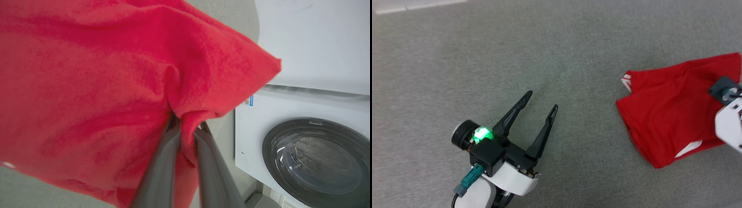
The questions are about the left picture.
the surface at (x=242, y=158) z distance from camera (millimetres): 827
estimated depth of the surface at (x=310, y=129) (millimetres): 551
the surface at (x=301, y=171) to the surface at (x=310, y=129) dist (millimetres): 247
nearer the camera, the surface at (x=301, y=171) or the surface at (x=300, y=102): surface at (x=300, y=102)
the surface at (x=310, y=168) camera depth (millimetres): 630
